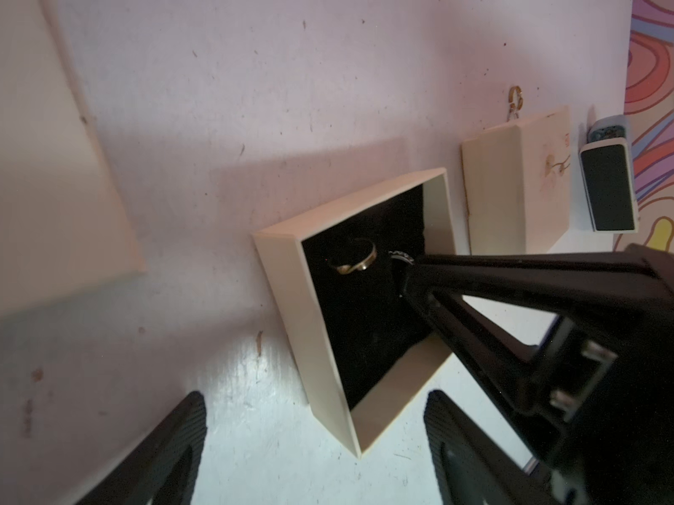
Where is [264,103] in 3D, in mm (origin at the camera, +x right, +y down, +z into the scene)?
(-28, -53, 105)

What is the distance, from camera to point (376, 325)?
14.5 centimetres

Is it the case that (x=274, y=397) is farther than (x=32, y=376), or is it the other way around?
(x=274, y=397)

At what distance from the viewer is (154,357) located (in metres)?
0.090

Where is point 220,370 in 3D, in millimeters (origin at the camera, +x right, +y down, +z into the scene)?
(-45, 42, 105)

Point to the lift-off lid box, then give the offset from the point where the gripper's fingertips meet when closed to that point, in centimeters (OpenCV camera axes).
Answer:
(289, 280), offset (-1.0, -4.0, 0.7)

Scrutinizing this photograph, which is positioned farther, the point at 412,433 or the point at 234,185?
the point at 412,433

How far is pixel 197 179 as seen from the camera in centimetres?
9.2

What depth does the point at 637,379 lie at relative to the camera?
87 millimetres

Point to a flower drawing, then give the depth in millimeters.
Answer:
(552, 165), 202 millimeters

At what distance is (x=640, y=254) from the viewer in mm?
116

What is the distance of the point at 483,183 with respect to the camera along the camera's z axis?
7.53 inches

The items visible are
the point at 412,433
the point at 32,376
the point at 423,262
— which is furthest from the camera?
the point at 412,433

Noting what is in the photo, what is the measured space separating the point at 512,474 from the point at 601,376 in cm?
4.8

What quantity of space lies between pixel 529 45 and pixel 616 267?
230mm

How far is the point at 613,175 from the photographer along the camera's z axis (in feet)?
1.189

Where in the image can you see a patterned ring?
[400,256]

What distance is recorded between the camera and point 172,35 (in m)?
0.084

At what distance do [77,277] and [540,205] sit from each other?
0.775 feet

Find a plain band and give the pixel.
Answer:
(354, 261)

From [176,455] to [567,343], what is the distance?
4.89 inches
